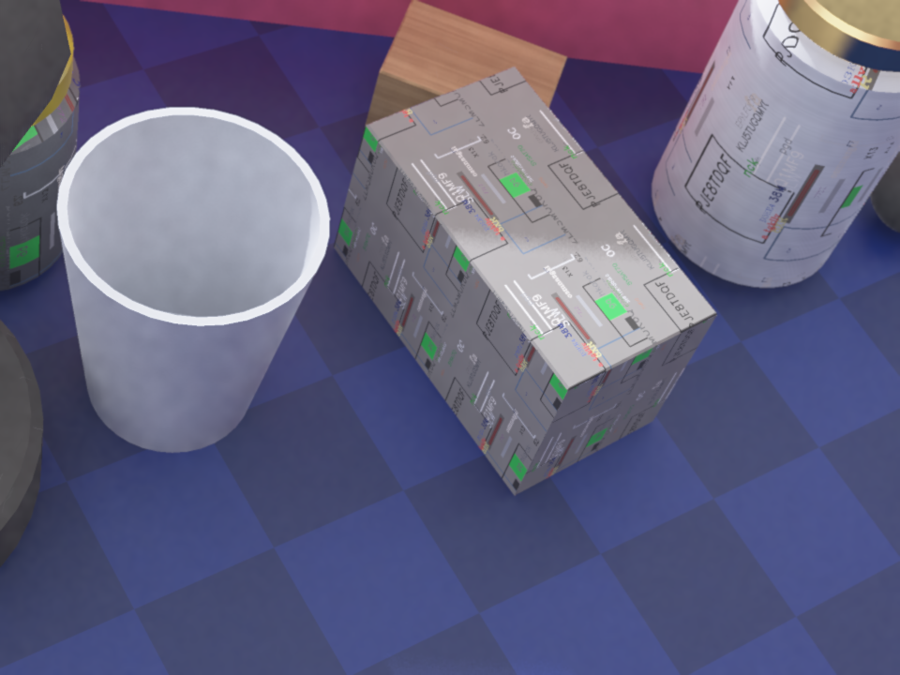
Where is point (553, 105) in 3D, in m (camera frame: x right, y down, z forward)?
(0.044, -0.099, 0.750)

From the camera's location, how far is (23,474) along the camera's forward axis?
0.568 metres

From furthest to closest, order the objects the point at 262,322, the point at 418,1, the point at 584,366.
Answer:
the point at 418,1 > the point at 584,366 > the point at 262,322

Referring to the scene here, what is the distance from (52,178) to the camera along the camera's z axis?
60.2 centimetres

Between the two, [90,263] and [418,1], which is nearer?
[90,263]

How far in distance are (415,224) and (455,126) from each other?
0.131 ft

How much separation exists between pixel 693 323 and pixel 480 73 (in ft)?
0.502

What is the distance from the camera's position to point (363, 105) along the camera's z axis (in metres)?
0.728

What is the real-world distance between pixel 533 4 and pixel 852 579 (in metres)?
0.271

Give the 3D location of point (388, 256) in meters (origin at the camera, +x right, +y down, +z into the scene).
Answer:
(-0.023, -0.030, 0.649)

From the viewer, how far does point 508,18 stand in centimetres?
74.5

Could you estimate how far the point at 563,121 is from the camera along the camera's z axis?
2.449 ft

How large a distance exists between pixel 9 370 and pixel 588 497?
21.3 centimetres

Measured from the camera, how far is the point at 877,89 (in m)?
0.612

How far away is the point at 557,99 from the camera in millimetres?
752

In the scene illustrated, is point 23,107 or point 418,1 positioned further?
point 418,1

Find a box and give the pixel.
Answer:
(517, 277)

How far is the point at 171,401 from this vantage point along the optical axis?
0.582 m
